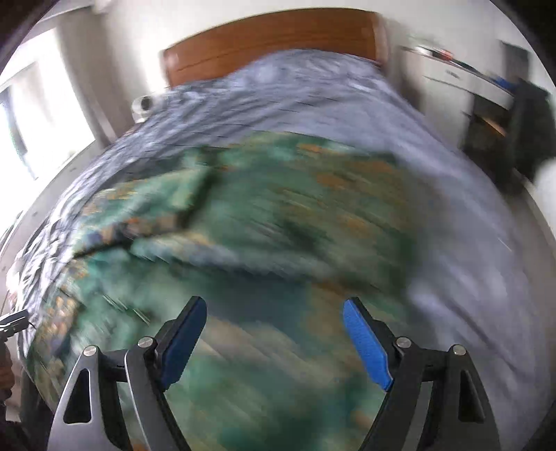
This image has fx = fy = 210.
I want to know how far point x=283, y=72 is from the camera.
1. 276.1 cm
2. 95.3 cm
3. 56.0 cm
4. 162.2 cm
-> 2
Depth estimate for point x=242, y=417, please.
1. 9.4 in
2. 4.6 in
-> 2
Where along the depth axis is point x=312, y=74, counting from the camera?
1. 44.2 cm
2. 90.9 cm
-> 2
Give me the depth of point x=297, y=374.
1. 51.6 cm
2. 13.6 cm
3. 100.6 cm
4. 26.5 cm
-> 2
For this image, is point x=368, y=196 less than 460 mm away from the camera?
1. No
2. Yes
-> 2
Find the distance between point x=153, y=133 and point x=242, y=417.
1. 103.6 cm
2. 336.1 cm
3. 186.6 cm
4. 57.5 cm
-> 1
